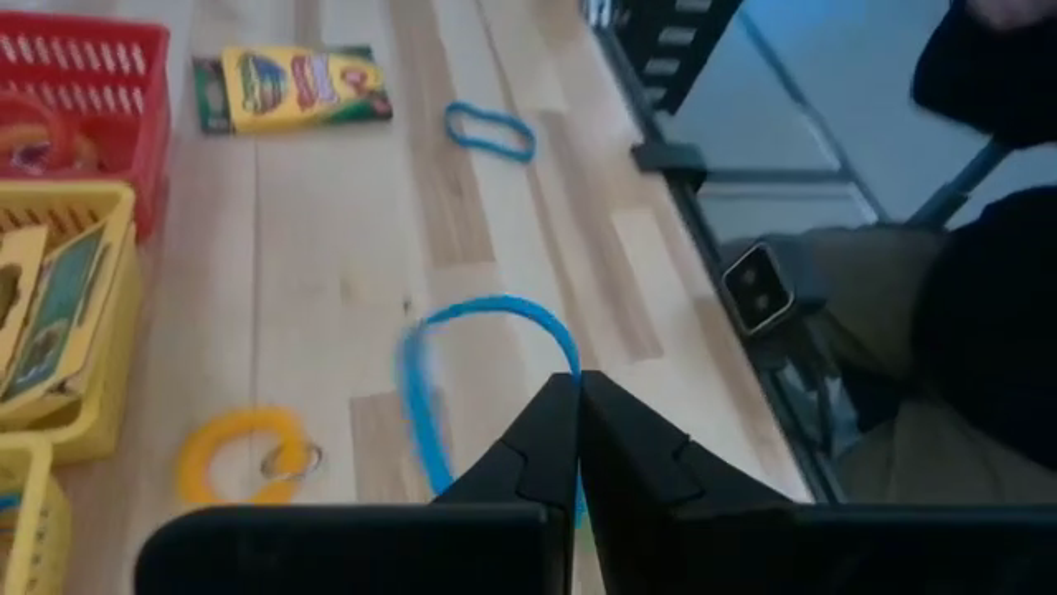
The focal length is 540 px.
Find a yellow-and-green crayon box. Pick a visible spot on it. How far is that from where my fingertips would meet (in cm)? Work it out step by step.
Where the fingertips would meet: at (581, 396), depth ≈ 11.0 cm
Yellow-and-green crayon box: at (291, 86), depth ≈ 34.6 cm
Ahead = object depth - fingertip depth = 34.6 - 11.0 = 23.6 cm
Right of the fingertips ≈ -16.7 cm
Down from the fingertips ≈ -16.0 cm
Total distance = √(ahead² + right² + down²) = √(23.6² + (-16.7)² + (-16.0)²) = 33.0 cm
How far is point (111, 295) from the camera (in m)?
0.18
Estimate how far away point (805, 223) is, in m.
1.74
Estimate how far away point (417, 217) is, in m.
0.33
